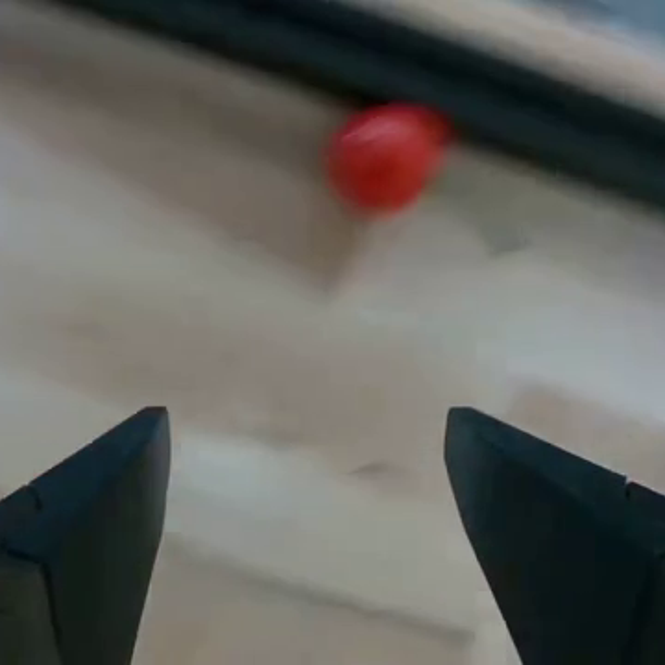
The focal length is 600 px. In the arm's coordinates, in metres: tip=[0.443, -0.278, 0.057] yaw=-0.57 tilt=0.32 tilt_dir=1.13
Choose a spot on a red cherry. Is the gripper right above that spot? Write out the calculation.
Red cherry: pixel (390, 141)
Where the gripper would land: (313, 389)
Offset right in the picture ≈ 0.018 m
Offset up in the picture ≈ 0.063 m
Picture right, in the arm's axes = (cos(yaw), sin(yaw)) = (cos(-0.57), sin(-0.57)) = (0.842, -0.540)
Picture up, in the arm's axes = (-sin(yaw), cos(yaw)) = (0.540, 0.842)
Move = offset right × picture right + offset up × picture up = 0.018 × (0.842, -0.540) + 0.063 × (0.540, 0.842) = (0.049, 0.043) m
New position = tip + move = (0.443, -0.278) + (0.049, 0.043) = (0.492, -0.235) m
Distance to move = √(0.049² + 0.043²) = 0.065 m
Lined up (within 0.02 m)? 0.065 ≥ 0.02, so no
